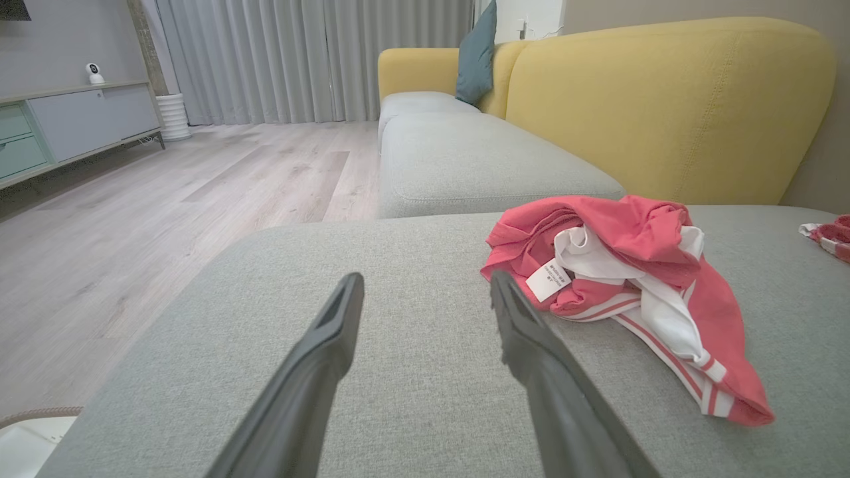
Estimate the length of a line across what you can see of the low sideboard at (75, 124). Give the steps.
Physical span ≈ 38.2 cm
Opposite edges: (69, 88), (81, 158)
Apparent span = √((81 − 69)² + (158 − 88)²) = 71 px
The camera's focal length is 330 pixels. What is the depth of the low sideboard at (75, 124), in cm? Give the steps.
Depth = focal length × physical span ÷ apparent span = 330 × 38.2 ÷ 71 = 177.5 cm
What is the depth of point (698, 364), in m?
0.193
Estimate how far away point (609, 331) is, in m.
0.273
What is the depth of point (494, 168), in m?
0.754
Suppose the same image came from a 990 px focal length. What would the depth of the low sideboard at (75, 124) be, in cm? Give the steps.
Depth = focal length × physical span ÷ apparent span = 990 × 38.2 ÷ 71 = 532.6 cm
